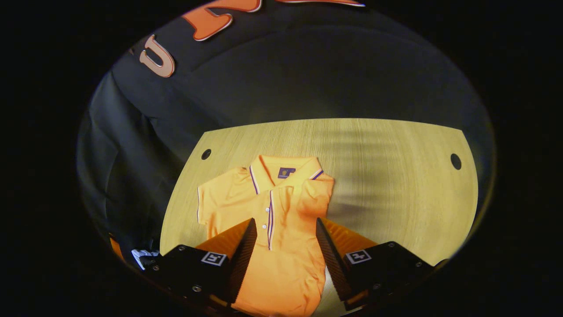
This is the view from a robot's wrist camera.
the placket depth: 265 mm.
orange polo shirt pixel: 281,246
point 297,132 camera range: 389 mm.
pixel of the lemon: No lemon visible.
